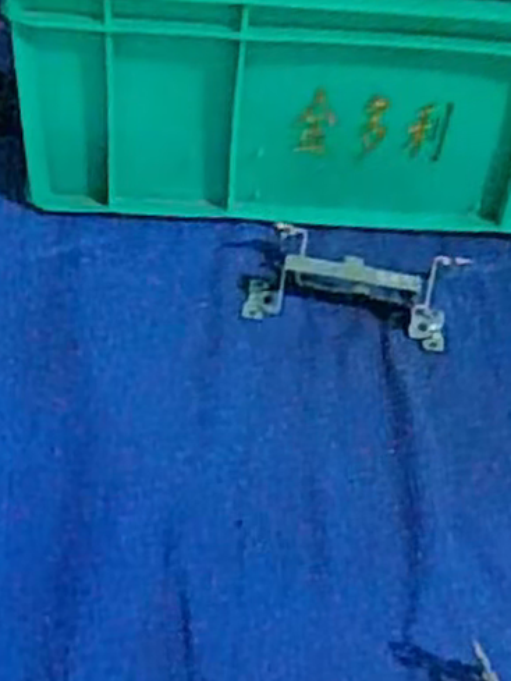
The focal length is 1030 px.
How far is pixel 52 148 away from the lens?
56.0 cm

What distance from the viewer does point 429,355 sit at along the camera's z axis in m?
0.529

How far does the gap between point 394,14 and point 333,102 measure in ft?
0.206

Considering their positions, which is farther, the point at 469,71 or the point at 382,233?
the point at 382,233

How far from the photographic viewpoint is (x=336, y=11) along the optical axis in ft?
1.639

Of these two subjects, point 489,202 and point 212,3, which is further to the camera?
point 489,202

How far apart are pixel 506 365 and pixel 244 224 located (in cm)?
16.6

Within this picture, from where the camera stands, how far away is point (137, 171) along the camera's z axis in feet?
1.881

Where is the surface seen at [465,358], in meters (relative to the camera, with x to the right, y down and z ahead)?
(0.108, 0.009, 0.532)

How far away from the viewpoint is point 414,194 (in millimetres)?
589

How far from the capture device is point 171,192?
58.3 cm

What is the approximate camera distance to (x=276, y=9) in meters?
0.497

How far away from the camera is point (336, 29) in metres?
0.510

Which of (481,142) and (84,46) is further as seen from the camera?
(481,142)

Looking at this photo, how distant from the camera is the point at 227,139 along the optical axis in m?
0.561

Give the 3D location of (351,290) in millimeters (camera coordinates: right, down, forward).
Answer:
(51, -27, 548)

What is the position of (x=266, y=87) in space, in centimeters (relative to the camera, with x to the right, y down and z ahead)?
(0.6, -13.5, 53.9)

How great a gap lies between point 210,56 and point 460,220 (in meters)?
0.181

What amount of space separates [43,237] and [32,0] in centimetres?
13.6

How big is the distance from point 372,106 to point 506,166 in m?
0.089

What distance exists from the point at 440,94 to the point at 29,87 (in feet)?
0.711
